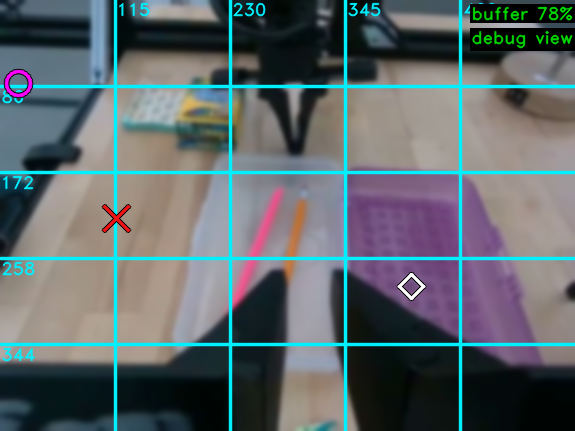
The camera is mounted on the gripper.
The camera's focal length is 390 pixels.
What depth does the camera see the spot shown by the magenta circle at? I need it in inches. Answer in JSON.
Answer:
{"answer_in": 78.1}
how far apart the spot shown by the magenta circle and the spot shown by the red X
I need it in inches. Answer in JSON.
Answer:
{"answer_in": 84.6}
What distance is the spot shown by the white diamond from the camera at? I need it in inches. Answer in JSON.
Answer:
{"answer_in": 14.0}
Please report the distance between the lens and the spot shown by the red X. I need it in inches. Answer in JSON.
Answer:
{"answer_in": 15.3}
